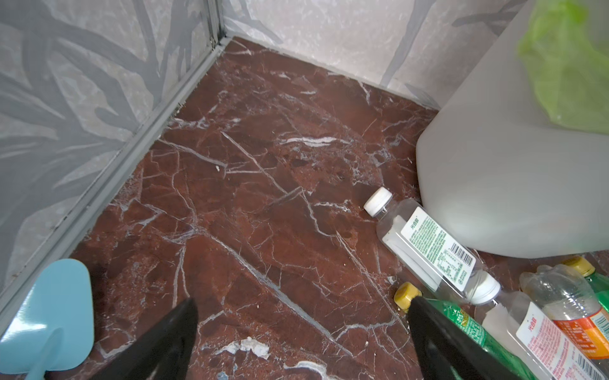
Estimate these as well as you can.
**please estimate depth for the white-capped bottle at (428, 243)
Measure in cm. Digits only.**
27.0

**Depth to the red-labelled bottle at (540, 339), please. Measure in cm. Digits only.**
23.7

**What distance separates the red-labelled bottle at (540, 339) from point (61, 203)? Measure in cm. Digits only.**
60.2

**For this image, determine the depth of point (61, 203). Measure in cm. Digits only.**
28.3

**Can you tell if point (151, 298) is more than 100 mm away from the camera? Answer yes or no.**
Yes

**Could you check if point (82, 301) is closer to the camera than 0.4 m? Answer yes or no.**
Yes

